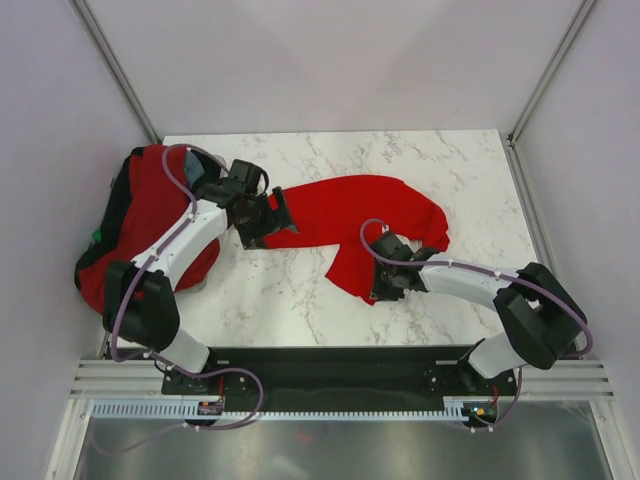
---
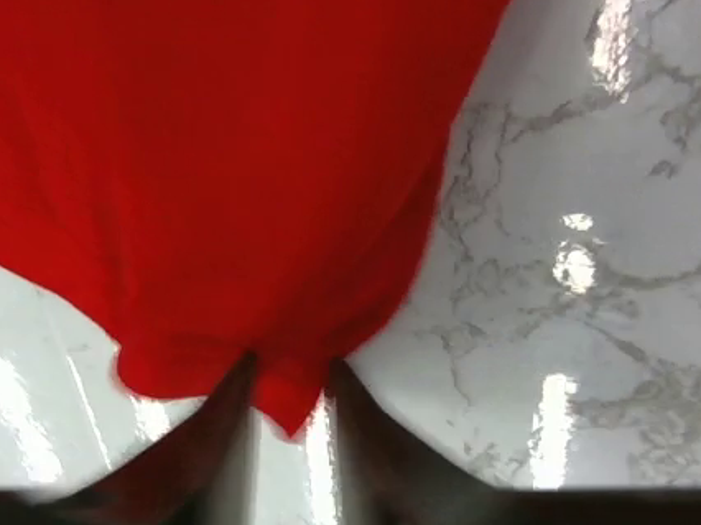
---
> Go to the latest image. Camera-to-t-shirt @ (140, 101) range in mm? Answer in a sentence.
The z-distance from the camera to the t-shirt @ (140, 101) is 120 mm.
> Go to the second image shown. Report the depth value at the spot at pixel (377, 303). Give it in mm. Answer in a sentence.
The scene depth at the spot at pixel (377, 303) is 133 mm.
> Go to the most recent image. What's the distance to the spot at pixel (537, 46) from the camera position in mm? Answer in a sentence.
The depth of the spot at pixel (537, 46) is 107 mm.
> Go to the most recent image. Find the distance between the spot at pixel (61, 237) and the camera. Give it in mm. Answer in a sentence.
The scene depth at the spot at pixel (61, 237) is 142 mm.
